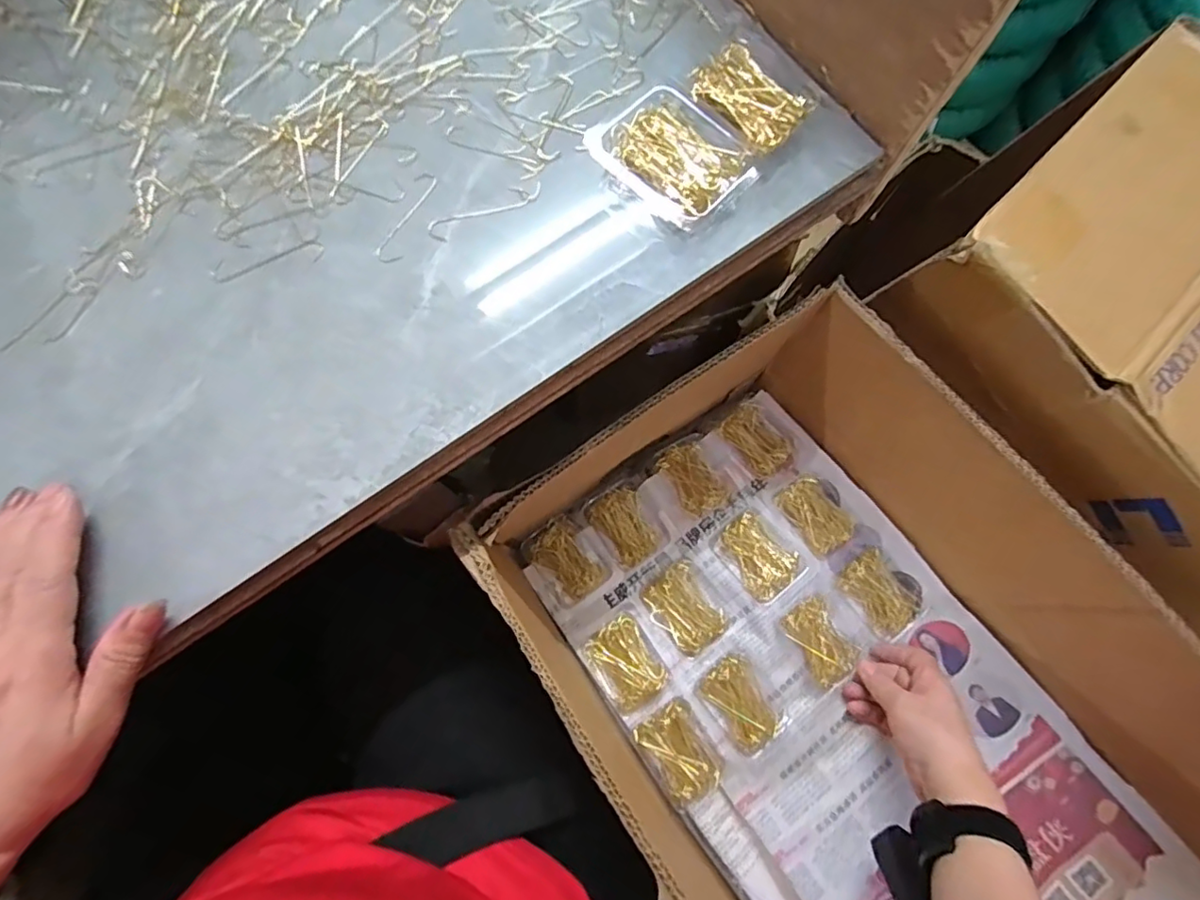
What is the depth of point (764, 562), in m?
0.514
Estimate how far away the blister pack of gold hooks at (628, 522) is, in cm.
55.3
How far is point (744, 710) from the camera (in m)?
0.485
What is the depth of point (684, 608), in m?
0.517
